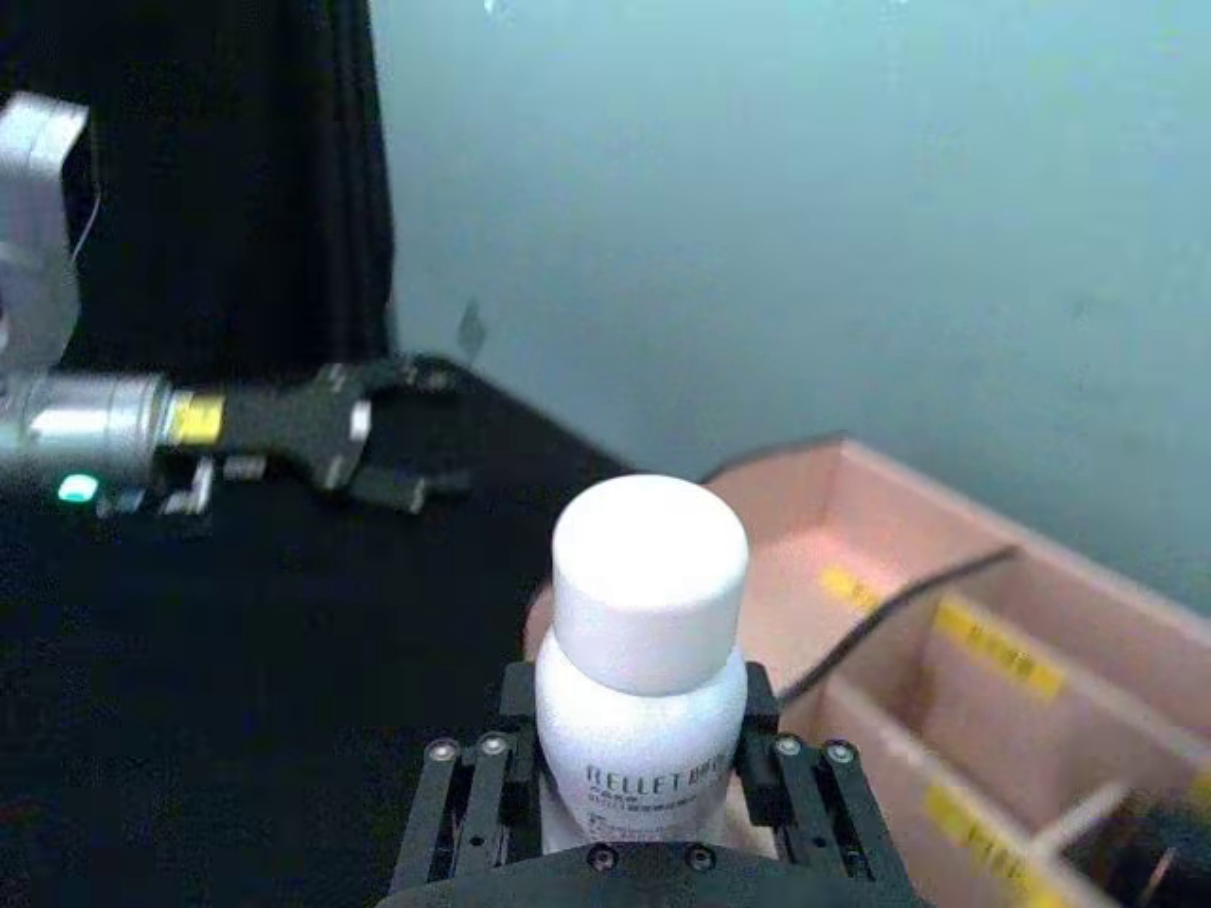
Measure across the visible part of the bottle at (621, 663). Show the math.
Physical size ≈ 3.8 cm
Endpoints: (536, 663), (742, 663)
Size in the image = 742 − 536 = 206 px
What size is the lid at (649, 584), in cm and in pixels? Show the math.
Physical size ≈ 3.8 cm
Endpoints: (649, 475), (649, 695)
Size in the image = 695 − 475 = 220 px
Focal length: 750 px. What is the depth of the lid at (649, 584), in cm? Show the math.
Depth = focal length × physical size ÷ size in the image = 750 × 3.8 ÷ 220 = 13.0 cm
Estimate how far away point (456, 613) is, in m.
0.467
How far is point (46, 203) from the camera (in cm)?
25.5
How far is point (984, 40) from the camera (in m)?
0.363
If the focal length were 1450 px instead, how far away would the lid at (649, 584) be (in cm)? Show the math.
Depth = focal length × physical size ÷ size in the image = 1450 × 3.8 ÷ 220 = 25.0 cm
